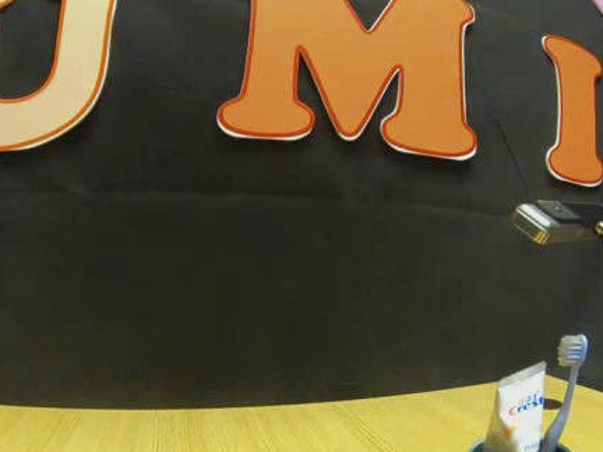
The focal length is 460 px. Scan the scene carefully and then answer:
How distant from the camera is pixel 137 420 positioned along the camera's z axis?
1.680 feet

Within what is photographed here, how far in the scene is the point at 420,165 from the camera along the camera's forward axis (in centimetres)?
61.3

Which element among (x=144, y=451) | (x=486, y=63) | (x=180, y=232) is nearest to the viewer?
(x=144, y=451)

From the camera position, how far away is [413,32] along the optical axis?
58.9 cm

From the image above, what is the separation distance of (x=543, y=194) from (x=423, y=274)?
283 mm

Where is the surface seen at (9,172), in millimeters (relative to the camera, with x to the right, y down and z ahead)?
(-349, -90, 459)

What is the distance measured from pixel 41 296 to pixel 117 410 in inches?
8.48

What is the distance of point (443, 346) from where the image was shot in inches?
26.04

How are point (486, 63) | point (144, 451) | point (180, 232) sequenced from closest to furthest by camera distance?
point (144, 451) → point (180, 232) → point (486, 63)

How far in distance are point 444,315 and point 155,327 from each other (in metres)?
0.427

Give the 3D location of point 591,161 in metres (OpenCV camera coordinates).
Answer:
(0.545, -0.163, 0.709)

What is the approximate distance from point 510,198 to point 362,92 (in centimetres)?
30.2

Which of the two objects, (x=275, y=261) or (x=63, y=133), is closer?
(x=63, y=133)

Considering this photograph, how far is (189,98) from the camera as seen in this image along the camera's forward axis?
20.29 inches

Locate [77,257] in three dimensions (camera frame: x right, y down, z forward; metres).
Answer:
(-0.273, 0.037, 0.497)

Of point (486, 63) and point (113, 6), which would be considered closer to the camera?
point (113, 6)

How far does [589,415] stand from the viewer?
1.789 ft

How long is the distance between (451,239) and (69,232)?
0.525 m

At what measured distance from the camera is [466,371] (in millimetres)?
684

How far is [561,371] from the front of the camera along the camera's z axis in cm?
72.6

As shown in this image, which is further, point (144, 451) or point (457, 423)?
point (457, 423)

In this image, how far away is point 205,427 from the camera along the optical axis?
517mm

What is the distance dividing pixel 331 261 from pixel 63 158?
0.373 metres
